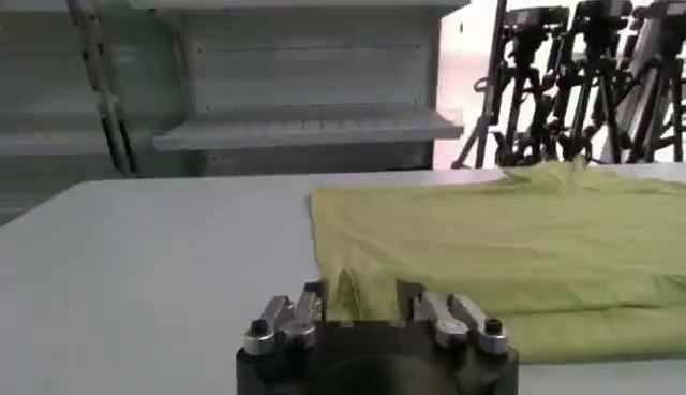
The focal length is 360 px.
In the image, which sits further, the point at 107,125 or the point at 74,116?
the point at 74,116

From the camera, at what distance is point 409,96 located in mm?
1351

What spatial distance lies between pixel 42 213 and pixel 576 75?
1386 mm

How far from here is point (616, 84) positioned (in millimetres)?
1356

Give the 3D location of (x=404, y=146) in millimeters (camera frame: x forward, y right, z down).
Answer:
(1390, 237, -217)

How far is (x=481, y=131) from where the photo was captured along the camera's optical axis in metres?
0.973

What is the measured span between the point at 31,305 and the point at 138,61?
896 mm

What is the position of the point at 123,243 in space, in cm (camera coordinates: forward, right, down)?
(36.3, -22.8, 4.3)

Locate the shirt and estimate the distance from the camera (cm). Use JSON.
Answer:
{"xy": [482, 236], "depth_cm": 36.2}

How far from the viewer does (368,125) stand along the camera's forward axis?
1.097m

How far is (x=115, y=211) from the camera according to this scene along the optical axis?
0.429m

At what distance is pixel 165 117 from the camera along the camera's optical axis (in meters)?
1.121

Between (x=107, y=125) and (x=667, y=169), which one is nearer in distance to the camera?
(x=667, y=169)

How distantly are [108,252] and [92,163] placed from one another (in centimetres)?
122.4

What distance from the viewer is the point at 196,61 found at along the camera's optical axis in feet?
4.085

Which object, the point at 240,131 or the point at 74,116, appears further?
the point at 74,116

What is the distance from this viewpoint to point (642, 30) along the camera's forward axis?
130.1 cm

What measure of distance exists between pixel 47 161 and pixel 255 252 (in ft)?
4.584
